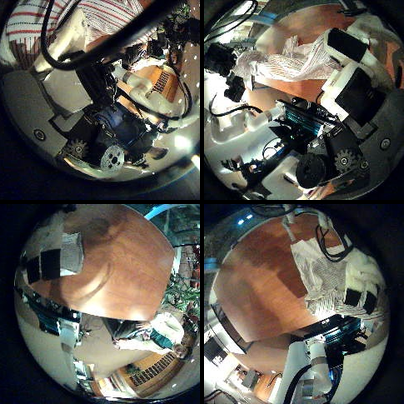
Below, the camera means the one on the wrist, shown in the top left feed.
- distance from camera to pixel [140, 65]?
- 77.7cm
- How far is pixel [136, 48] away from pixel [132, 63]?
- 25.2cm
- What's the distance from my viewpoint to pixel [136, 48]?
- 60.7cm
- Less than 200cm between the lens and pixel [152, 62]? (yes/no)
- yes
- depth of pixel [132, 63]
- 76.3cm
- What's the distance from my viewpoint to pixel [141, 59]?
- 69.5cm
